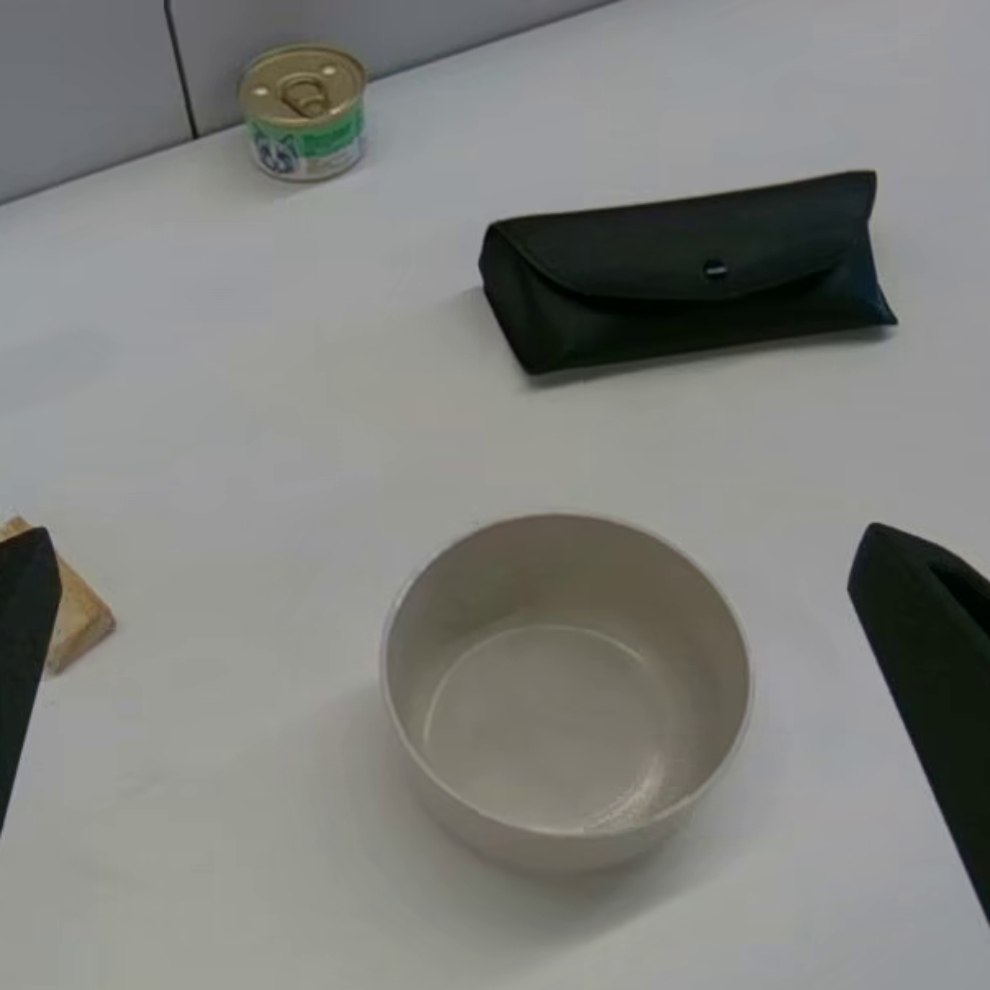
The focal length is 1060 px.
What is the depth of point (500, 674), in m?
0.379
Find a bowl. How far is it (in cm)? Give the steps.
Position in the image: (566, 666)
Edges: (405, 743), (742, 631)
Span in the image = sqrt((742 - 405)^2 + (743 - 631)^2) = 355 px
Physical span ≈ 11.8 cm
Depth = focal length * physical span / span in the image = 1060 * 11.8 / 355 = 35.2 cm
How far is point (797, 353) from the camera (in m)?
0.459
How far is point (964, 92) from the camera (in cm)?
55.0
